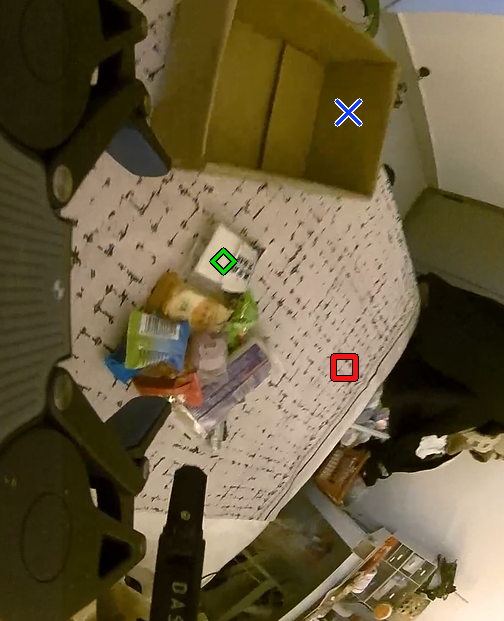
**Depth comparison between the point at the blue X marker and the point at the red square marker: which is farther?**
The point at the red square marker

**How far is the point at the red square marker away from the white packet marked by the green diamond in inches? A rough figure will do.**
14 in

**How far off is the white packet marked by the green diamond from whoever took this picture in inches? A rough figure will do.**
13 in

